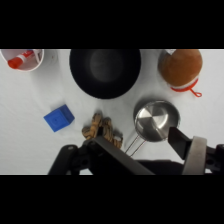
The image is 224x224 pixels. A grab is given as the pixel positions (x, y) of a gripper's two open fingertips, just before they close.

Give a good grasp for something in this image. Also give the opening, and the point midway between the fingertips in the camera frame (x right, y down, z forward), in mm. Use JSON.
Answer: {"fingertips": [[53, 105], [67, 128]], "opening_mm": 84, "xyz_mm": [-163, 13, 380]}

